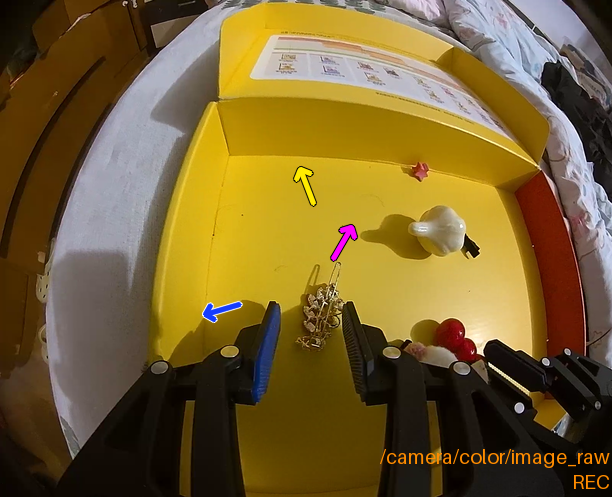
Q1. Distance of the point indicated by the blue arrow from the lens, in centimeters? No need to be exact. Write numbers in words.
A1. Thirteen centimetres.

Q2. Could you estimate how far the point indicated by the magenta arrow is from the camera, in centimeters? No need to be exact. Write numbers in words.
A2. Sixteen centimetres.

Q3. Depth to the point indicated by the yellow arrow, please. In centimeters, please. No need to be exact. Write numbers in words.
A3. Seventeen centimetres.

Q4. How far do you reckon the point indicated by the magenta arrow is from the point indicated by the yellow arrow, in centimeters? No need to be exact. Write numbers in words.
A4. Six centimetres.

